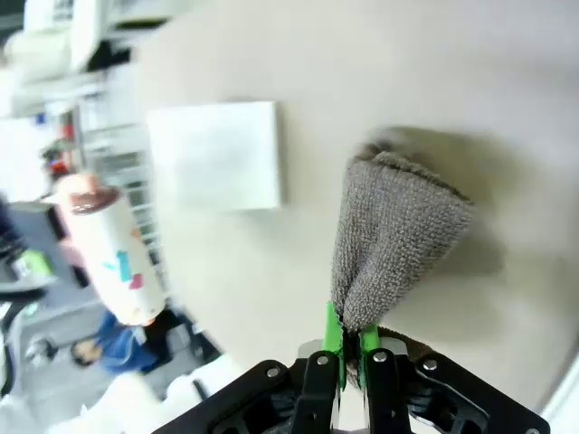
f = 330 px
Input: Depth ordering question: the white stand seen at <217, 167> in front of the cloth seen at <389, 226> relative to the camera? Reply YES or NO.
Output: NO.
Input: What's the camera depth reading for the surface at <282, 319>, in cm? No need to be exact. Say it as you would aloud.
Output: Thirty-nine centimetres.
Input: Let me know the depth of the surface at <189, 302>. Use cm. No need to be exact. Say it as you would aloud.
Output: Sixty-eight centimetres.
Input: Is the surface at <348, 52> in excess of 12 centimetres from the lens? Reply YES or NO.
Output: YES.
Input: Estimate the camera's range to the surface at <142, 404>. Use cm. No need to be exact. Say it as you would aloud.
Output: Fifty-nine centimetres.
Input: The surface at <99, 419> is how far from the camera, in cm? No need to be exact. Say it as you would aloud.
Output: Fifty-four centimetres.
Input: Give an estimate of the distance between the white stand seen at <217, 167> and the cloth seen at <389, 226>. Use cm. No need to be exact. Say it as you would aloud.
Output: Twenty-one centimetres.
